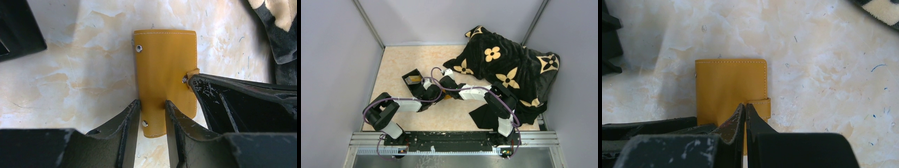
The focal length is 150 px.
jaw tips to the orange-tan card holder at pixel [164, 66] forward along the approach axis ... 2.5cm
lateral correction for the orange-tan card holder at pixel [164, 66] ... right by 1.3cm
